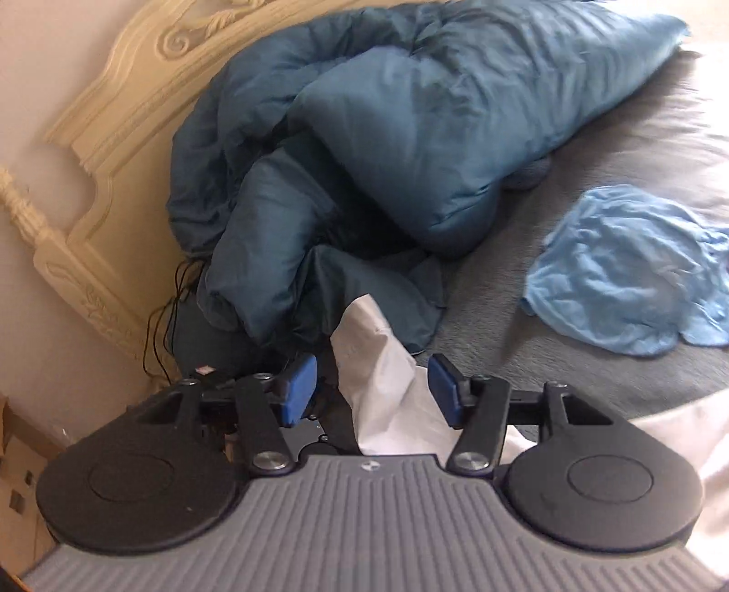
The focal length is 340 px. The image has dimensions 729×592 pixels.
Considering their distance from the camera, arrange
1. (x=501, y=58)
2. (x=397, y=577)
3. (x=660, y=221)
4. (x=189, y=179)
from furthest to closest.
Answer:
(x=189, y=179), (x=501, y=58), (x=660, y=221), (x=397, y=577)

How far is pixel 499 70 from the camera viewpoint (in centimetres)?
36.1

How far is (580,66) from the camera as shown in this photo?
365 millimetres

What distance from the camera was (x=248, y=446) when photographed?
0.203 ft

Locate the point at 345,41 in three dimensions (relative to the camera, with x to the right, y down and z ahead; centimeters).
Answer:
(-5.1, -48.3, 52.8)

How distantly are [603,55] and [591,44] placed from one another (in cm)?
2.7

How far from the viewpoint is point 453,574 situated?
3.4cm

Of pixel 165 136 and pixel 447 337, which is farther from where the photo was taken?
pixel 165 136

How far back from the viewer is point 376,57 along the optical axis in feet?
1.328

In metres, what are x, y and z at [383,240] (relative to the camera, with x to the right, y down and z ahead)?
(0.017, -0.070, 0.473)

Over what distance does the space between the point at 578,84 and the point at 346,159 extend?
14.87 inches

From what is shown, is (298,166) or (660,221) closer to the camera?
(660,221)

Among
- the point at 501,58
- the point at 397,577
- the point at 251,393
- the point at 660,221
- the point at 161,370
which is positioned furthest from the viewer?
the point at 161,370

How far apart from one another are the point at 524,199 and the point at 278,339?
407 millimetres

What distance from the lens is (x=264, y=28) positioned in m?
0.593

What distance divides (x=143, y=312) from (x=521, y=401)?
84.2 cm

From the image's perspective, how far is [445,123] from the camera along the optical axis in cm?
36.3

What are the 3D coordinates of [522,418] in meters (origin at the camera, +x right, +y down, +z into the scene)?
(0.041, 0.035, 0.081)

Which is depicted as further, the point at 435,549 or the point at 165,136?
the point at 165,136

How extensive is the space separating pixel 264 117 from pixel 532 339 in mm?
469

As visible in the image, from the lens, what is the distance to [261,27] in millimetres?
589

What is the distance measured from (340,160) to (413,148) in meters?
0.090

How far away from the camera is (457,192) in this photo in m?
0.385
